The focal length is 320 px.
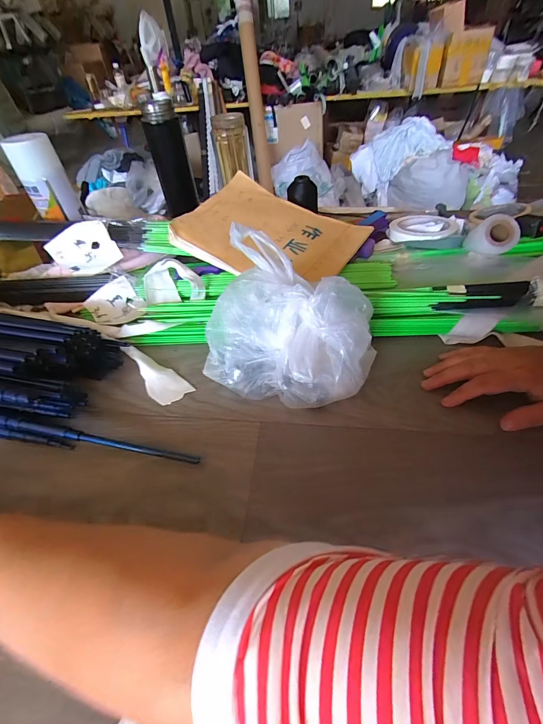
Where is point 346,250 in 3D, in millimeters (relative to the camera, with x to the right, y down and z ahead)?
(108, -163, 459)

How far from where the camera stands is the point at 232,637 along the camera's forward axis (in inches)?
5.38

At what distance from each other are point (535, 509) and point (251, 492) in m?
0.236

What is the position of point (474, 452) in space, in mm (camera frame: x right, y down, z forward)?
(187, 83, 299)

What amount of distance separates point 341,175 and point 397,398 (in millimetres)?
2091

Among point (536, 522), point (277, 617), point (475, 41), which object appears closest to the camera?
point (277, 617)

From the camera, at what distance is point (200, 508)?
291 mm

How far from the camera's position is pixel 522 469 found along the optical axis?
0.940 ft

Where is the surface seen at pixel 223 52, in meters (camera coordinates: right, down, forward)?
(-0.315, -2.028, 2.024)

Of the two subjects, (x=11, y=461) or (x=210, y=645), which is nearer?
(x=210, y=645)

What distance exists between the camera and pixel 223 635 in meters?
0.138

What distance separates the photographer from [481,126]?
81.13 inches

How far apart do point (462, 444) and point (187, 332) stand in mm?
334

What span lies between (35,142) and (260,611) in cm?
63.6

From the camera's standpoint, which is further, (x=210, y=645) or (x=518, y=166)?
(x=518, y=166)

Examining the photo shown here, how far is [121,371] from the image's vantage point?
0.407 meters

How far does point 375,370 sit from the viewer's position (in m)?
0.372

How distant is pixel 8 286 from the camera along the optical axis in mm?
499

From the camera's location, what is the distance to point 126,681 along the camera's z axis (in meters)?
0.144

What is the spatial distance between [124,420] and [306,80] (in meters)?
2.551

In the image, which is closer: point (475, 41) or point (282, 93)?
point (475, 41)

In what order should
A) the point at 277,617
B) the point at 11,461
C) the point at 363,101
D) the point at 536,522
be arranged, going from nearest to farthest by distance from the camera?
the point at 277,617
the point at 536,522
the point at 11,461
the point at 363,101

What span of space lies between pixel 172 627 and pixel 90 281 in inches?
18.93
